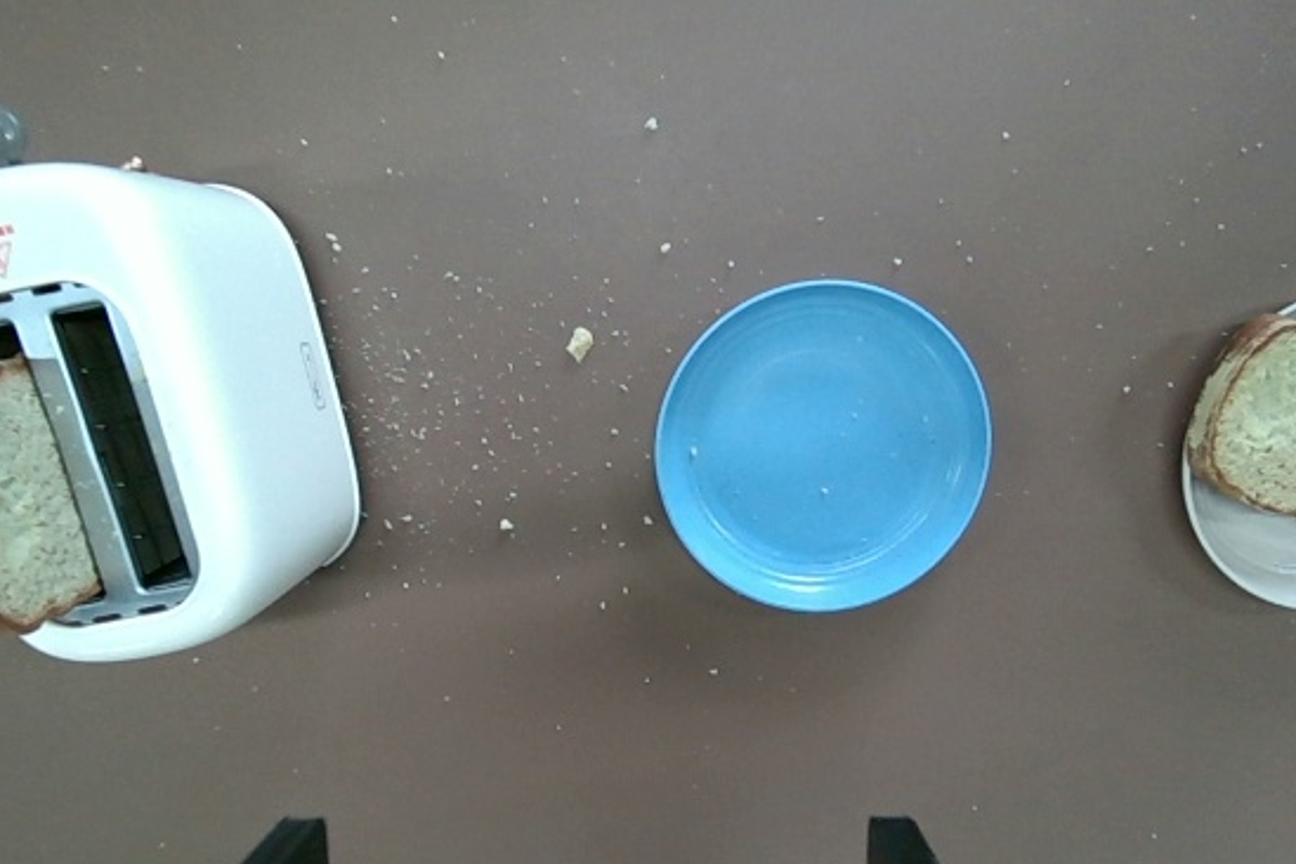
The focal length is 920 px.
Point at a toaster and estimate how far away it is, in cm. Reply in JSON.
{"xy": [149, 293], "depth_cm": 38.8}
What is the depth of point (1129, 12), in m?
0.508
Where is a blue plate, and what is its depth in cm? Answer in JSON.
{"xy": [822, 428], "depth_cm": 55.4}
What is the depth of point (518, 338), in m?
0.549
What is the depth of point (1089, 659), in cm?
59.2
